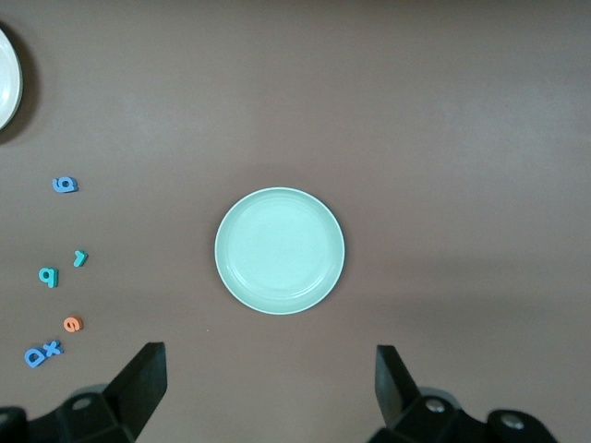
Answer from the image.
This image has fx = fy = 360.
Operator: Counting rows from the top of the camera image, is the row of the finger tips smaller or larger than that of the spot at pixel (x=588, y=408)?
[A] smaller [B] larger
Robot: A
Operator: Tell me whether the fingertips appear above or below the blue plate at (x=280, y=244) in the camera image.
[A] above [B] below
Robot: B
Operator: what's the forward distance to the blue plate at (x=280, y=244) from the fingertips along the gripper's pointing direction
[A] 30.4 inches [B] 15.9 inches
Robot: B
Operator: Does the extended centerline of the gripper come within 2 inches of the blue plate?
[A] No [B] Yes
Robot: B
